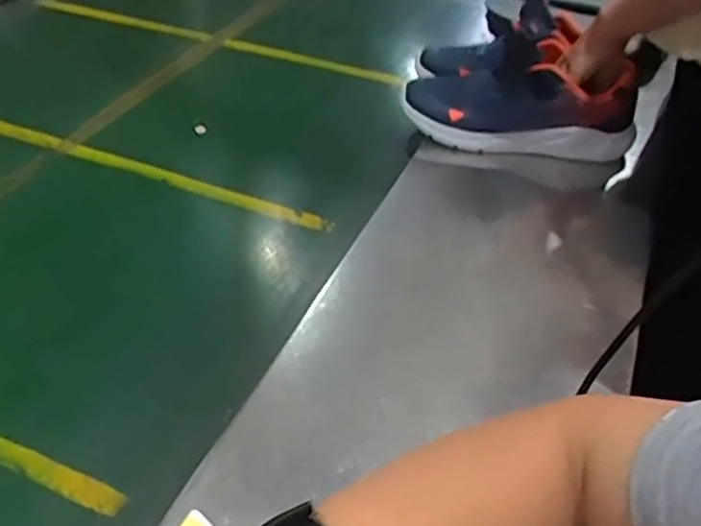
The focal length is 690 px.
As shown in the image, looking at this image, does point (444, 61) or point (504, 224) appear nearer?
point (504, 224)

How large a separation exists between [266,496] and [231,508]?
0.082 feet

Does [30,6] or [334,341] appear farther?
[30,6]

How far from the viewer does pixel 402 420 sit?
0.52 meters

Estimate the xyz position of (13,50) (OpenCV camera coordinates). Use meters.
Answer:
(-0.627, -0.396, 1.291)

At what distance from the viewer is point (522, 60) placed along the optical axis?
759mm

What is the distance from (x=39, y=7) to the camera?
4.147 feet

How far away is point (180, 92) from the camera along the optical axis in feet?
3.54

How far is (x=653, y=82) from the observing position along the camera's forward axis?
1.03 metres

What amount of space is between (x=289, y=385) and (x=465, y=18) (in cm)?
106.0

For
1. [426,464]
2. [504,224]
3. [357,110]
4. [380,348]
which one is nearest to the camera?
[426,464]

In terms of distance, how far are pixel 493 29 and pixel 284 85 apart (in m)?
0.38

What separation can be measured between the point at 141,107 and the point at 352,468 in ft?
2.64

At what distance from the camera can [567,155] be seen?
802 mm

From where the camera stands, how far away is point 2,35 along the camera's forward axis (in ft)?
4.15

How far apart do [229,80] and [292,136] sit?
15.0 cm

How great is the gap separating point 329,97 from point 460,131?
21.1cm

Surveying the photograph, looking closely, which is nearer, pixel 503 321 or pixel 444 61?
pixel 503 321

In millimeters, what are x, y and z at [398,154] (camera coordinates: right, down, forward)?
(62, -140, 890)

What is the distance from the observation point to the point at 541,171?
0.81 meters

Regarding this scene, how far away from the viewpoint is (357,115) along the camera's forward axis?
0.91 m

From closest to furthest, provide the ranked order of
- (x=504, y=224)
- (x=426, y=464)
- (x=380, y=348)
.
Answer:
(x=426, y=464) < (x=380, y=348) < (x=504, y=224)

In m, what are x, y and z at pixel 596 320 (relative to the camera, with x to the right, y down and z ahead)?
(0.215, 0.050, 0.606)
